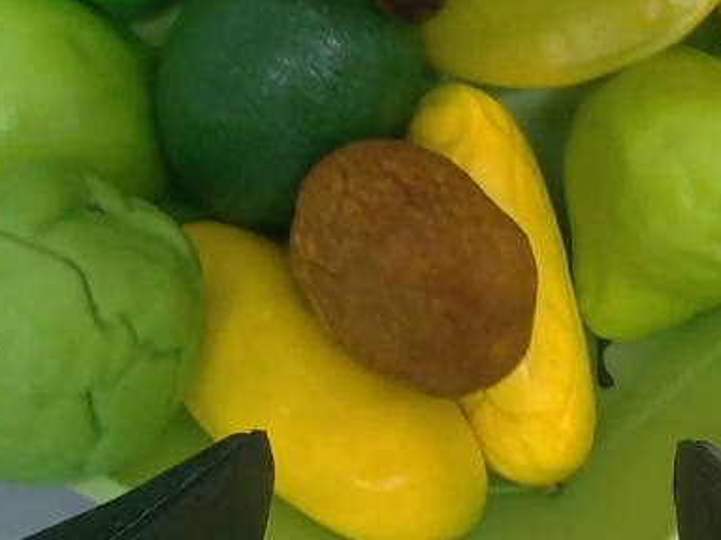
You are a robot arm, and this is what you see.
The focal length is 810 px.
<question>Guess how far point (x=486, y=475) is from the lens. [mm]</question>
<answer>230 mm</answer>
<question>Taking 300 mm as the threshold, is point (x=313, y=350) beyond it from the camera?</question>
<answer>No</answer>
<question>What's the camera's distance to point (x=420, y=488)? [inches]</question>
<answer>8.4 in</answer>
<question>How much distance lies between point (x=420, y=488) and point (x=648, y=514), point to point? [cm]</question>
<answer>6.2 cm</answer>
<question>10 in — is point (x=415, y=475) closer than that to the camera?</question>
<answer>Yes</answer>
